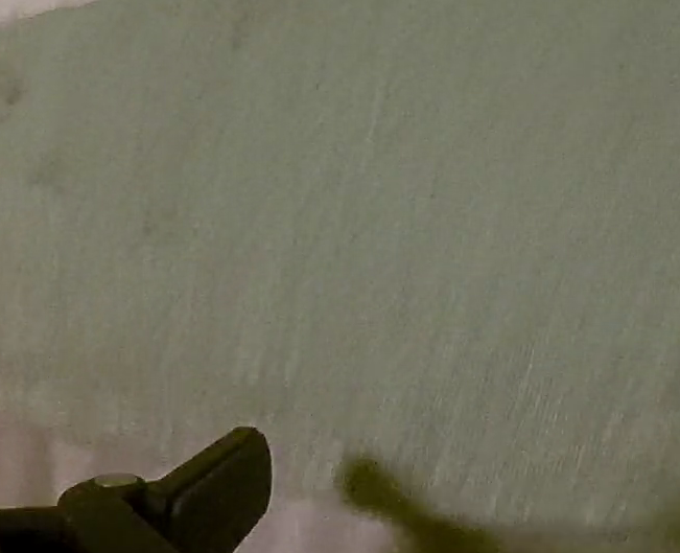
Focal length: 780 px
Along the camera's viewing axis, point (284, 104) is 286 millimetres out.
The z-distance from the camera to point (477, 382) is 208 millimetres.
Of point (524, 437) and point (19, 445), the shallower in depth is point (524, 437).
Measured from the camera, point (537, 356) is 204 millimetres away.
